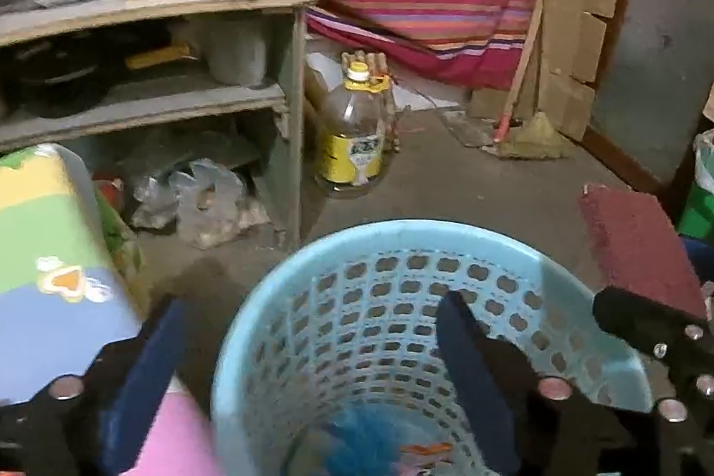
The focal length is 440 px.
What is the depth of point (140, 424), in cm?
7.7
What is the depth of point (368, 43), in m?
1.195
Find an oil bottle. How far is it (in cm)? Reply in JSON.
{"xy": [350, 139], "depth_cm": 104.2}
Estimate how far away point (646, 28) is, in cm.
107.8
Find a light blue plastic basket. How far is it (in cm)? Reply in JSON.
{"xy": [338, 327], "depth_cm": 32.1}
